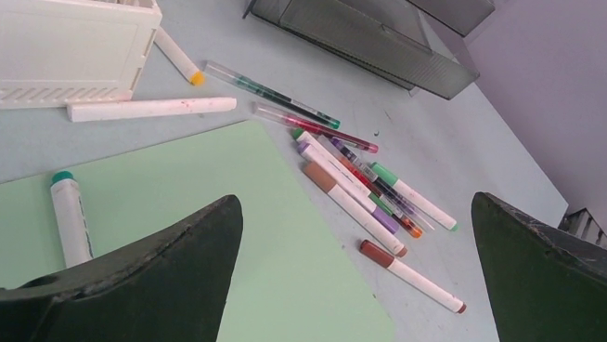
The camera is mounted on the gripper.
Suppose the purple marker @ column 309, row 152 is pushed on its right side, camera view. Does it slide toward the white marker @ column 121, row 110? yes
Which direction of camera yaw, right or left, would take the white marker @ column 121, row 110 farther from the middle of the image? right
